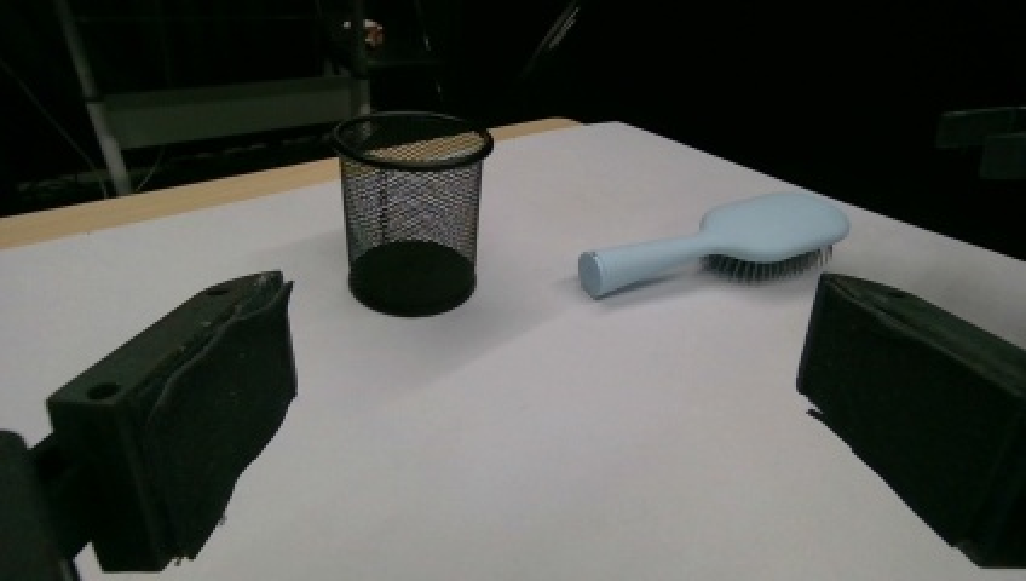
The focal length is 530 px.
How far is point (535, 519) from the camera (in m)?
0.218
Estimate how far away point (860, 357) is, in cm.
8.1
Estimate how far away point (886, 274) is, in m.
0.429
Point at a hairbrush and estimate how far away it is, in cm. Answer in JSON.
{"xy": [768, 236], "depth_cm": 37.5}
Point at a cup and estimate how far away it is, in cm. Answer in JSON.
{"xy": [405, 262], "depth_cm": 29.9}
